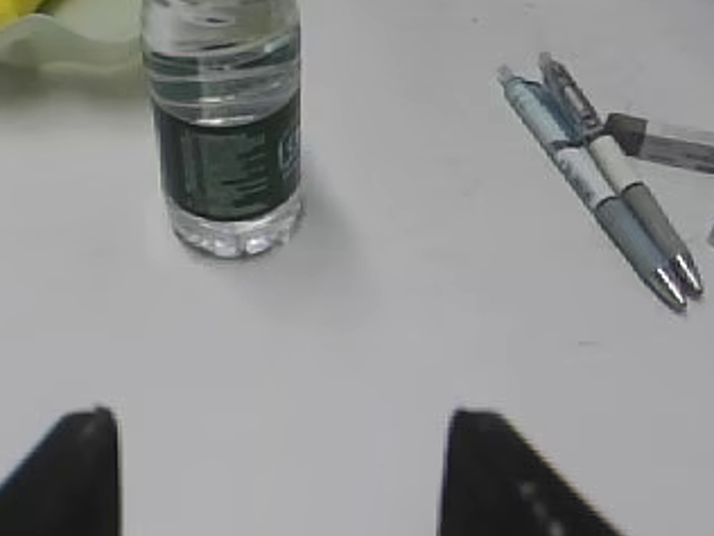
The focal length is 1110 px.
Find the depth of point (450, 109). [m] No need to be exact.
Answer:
Around 0.52 meters
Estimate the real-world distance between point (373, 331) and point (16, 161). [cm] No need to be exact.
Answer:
Around 18 centimeters
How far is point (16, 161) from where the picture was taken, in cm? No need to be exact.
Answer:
Around 49 centimeters
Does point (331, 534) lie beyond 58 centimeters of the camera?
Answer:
No
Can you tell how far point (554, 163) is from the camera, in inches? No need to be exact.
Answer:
Around 20 inches
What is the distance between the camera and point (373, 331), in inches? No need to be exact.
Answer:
Around 17 inches
